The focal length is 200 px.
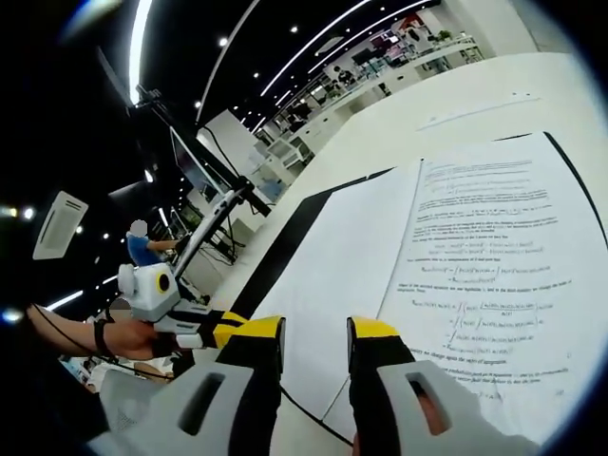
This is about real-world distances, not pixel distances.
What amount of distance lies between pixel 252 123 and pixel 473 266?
586.5cm

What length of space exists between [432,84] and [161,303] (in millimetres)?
922

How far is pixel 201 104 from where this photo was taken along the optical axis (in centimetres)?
297.9

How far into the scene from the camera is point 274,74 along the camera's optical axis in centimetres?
405.5

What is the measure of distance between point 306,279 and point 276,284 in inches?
2.49

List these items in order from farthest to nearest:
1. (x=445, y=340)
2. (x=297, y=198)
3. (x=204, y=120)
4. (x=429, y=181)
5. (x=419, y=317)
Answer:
(x=204, y=120)
(x=297, y=198)
(x=429, y=181)
(x=419, y=317)
(x=445, y=340)

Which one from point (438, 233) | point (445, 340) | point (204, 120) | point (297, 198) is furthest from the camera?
point (204, 120)

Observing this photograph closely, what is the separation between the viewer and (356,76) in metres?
3.951

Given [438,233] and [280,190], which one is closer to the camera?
[438,233]

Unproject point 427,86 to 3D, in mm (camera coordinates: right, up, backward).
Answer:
(408, 516, -481)

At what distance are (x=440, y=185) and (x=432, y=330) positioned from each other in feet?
0.481

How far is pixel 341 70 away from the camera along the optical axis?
4.040 meters

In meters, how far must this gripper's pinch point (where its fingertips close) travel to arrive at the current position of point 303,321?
0.068

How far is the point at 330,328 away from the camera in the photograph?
15.8 cm

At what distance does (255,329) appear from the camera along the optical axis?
0.083m

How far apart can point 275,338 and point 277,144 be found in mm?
3363

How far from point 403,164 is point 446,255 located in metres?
0.179

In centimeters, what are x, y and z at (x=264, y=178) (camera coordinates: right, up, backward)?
(-100.1, 117.2, -411.9)

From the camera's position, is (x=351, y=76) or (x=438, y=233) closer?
(x=438, y=233)

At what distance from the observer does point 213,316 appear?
0.226 metres

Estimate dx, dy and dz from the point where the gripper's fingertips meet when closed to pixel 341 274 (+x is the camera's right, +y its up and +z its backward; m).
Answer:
(0.027, 0.020, -0.075)

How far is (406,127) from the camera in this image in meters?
0.357

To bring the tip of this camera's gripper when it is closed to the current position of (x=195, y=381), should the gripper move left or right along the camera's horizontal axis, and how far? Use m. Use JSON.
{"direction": "left", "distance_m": 0.039}

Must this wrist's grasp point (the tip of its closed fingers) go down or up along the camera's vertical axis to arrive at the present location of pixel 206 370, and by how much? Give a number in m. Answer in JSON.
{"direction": "up", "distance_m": 0.017}

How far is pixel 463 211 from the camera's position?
0.443ft

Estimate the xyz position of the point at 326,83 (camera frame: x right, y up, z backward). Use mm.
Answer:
(410, 4115, -4404)

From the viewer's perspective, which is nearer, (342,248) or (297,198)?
(342,248)
